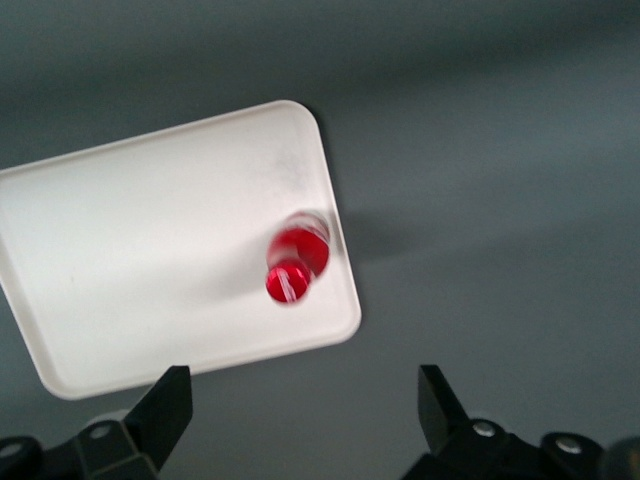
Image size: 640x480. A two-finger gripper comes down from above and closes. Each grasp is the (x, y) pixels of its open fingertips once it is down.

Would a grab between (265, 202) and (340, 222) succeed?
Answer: No

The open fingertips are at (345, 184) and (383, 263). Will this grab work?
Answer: No

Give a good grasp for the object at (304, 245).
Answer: [[255, 255], [327, 270]]

